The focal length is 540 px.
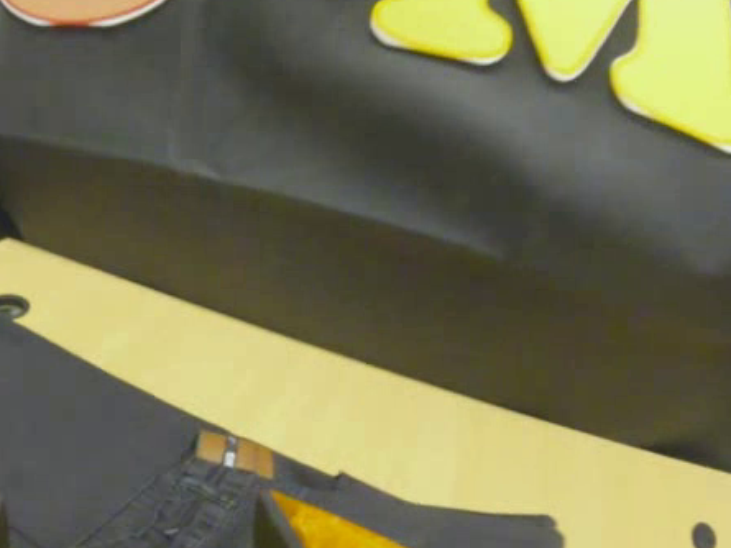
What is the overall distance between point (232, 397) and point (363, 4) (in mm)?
425

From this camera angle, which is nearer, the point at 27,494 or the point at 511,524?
the point at 27,494

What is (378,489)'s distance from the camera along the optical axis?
0.37 meters

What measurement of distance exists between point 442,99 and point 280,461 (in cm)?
36.5

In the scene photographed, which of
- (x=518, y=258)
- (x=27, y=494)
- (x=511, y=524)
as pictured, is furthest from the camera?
(x=518, y=258)

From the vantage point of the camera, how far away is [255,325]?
22.81 inches

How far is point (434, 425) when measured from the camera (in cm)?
49.4

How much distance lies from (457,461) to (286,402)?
0.17m

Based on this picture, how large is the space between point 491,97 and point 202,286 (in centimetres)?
38.4

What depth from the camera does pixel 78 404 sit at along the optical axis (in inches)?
14.25

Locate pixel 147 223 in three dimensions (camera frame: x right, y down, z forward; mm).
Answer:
(-242, -66, 554)

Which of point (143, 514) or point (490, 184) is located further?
point (490, 184)

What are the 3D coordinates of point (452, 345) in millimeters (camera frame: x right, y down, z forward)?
(92, 78, 535)

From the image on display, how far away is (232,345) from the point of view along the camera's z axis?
53.0cm

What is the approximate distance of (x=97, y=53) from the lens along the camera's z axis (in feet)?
1.59

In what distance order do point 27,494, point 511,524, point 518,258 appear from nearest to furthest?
point 27,494, point 511,524, point 518,258

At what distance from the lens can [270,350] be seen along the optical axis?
540 millimetres

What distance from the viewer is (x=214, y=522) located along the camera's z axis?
0.30 m

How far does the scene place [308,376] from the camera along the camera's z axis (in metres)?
0.52

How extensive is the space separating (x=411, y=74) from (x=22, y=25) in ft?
1.46

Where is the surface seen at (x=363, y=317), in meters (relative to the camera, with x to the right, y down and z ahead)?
(-0.001, 0.049, 0.543)

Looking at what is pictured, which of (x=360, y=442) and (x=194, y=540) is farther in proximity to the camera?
(x=360, y=442)

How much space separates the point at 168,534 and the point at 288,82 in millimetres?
438
